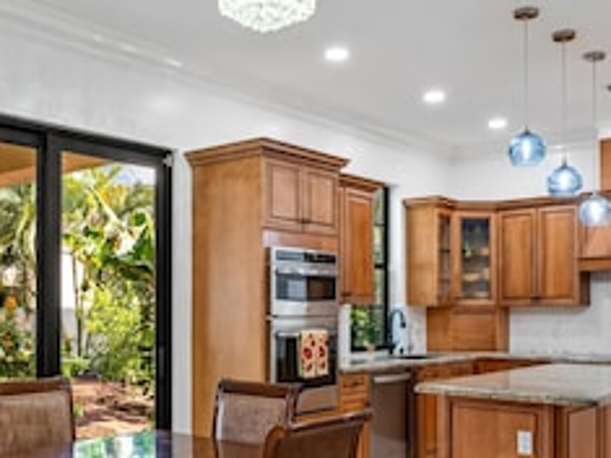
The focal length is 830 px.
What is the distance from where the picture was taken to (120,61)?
498 cm

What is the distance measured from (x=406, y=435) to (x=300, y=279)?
1.91 m

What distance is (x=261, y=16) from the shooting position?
120 inches

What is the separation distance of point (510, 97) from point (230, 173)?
256 centimetres

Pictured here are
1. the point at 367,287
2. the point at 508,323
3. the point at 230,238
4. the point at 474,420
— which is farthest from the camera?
the point at 508,323

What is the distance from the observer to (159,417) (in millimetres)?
5100

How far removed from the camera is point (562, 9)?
15.7ft

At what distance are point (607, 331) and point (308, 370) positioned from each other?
3445 mm

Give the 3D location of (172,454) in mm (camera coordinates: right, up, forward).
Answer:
(-490, -828, 2948)

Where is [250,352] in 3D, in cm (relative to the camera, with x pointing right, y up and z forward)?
(-35, -77, 506)

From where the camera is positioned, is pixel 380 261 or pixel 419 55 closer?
pixel 419 55

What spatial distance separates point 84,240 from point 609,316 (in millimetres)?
4956

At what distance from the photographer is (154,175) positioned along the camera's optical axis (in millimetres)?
5271

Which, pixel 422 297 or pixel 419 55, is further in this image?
pixel 422 297

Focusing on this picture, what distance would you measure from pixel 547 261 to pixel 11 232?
5.02m

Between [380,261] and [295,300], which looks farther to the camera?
[380,261]

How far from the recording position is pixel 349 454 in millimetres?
2482

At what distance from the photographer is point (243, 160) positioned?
17.2 feet

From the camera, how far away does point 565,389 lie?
433 cm

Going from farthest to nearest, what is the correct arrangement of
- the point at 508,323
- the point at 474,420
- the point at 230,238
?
the point at 508,323 > the point at 230,238 > the point at 474,420

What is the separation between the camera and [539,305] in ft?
25.7

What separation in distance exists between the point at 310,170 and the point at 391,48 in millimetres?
916

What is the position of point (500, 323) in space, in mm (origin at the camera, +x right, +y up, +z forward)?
(1802, -919, 7994)
